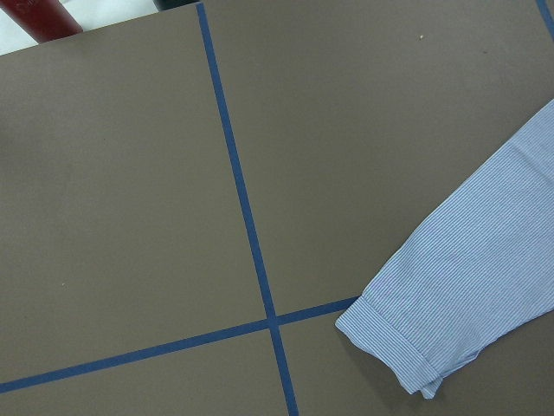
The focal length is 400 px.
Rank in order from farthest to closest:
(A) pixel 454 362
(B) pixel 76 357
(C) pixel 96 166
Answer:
(C) pixel 96 166, (B) pixel 76 357, (A) pixel 454 362

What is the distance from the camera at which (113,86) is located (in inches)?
19.45

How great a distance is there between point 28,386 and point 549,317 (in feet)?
1.82

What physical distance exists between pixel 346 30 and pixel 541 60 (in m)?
0.23

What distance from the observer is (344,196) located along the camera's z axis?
1.480ft

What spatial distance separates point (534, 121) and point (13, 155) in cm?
61.0

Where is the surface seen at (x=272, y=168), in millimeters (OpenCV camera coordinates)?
(-6, -48, 462)

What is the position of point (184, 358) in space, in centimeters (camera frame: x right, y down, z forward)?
(-9.8, 15.7, 42.8)

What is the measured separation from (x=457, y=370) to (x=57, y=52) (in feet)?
1.96

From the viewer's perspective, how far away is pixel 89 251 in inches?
17.96

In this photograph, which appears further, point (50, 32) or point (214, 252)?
point (50, 32)

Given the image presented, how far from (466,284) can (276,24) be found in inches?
14.71

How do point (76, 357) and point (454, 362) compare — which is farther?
point (76, 357)

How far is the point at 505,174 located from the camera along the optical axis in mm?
443

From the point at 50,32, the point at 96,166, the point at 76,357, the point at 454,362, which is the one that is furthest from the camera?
the point at 50,32

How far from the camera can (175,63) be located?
1.623 feet

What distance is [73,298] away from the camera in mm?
447

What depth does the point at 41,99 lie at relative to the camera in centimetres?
49.7

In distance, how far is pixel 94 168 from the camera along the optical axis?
0.47m

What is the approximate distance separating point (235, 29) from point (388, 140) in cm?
23.2

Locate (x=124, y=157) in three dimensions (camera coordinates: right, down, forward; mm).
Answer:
(-181, -63, 476)

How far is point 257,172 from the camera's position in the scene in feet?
1.52

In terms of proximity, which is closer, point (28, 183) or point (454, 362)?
point (454, 362)
